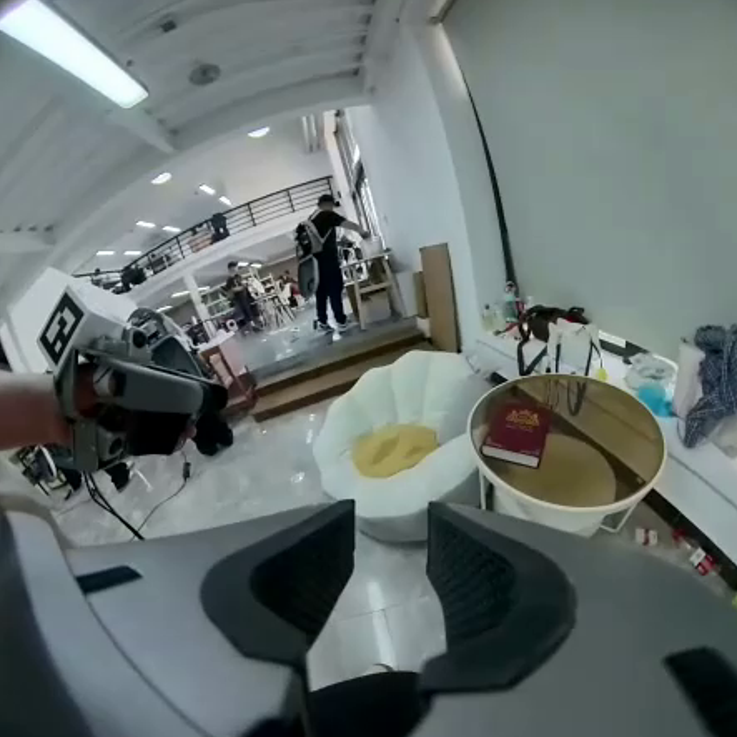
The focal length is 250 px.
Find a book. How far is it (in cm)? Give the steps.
Location: (519, 426)
Edges: (490, 425), (545, 439)
Apparent size = sqrt((545 - 490)^2 + (439 - 425)^2) = 57 px
Real size: about 15.6 cm
Distance from the camera = focal length * real size / apparent size = 250 * 15.6 / 57 = 68.4 cm
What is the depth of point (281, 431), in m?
1.96
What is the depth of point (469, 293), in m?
1.71
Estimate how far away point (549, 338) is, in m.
1.09
